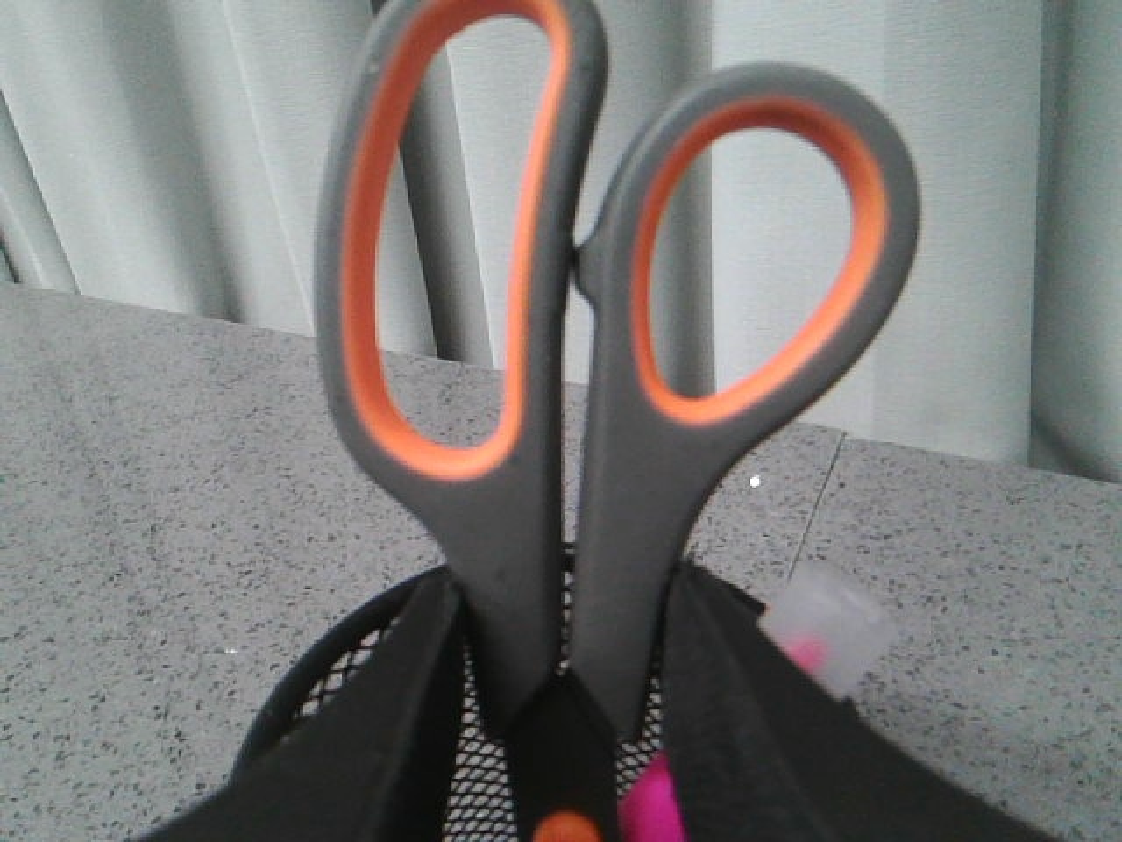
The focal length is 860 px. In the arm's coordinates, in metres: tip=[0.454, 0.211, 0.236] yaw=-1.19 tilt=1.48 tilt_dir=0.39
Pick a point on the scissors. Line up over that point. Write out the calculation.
Scissors: at (660, 446)
Spot straight below the gripper: (572, 636)
Offset right in the picture: about 0.013 m
Offset up in the picture: about -0.005 m, after correcting for the viewing angle (in raw pixels, the point is above the landing spot)
Picture right, in the arm's axes = (cos(yaw), sin(yaw)) = (cos(-1.19), sin(-1.19)) = (0.372, -0.928)
Picture up, in the arm's axes = (-sin(yaw), cos(yaw)) = (0.928, 0.372)
Move = offset right * picture right + offset up * picture up = 0.013 * (0.372, -0.928) + (-0.005) * (0.928, 0.372) = (0.000, -0.014) m
Target = tip + move = (0.454, 0.211) + (0.000, -0.014) = (0.454, 0.197) m
Distance to move = sqrt(0.000^2 + (-0.014)^2) = 0.014 m
Lined up before moving (within 0.02 m)? 0.014 < 0.02, so yes
